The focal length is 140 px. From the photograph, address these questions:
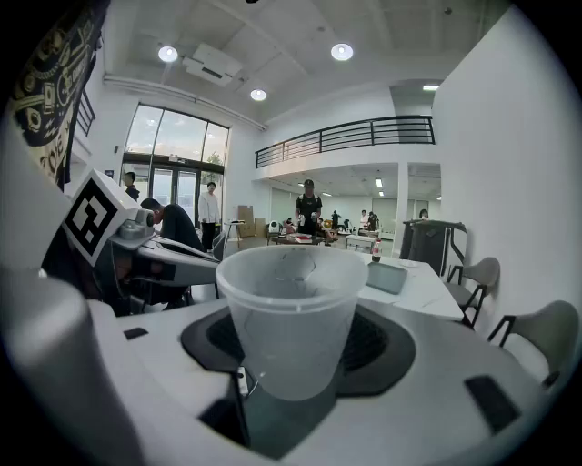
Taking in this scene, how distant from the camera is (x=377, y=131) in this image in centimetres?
274.0

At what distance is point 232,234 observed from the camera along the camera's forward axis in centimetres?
505.8

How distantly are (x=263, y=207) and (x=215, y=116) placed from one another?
4243 millimetres

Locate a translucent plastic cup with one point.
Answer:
(292,309)

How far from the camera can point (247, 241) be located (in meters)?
4.724

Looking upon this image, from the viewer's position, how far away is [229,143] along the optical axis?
4.518 metres

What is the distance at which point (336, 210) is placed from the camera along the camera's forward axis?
655.9 cm

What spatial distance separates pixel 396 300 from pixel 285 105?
637.8 cm

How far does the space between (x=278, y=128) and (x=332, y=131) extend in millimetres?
2439

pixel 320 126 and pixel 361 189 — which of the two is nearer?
pixel 320 126

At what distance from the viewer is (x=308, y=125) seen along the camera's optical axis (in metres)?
3.928

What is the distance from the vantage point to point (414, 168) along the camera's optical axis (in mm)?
2630

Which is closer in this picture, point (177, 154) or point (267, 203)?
point (177, 154)

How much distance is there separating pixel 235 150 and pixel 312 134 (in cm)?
307.0

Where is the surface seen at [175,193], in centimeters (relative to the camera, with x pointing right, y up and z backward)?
(-397.6, 120.5, -357.5)

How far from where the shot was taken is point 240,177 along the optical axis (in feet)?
16.804

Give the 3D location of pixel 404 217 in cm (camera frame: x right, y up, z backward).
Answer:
(237.5, 26.4, -255.0)

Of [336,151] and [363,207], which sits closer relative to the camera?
[336,151]
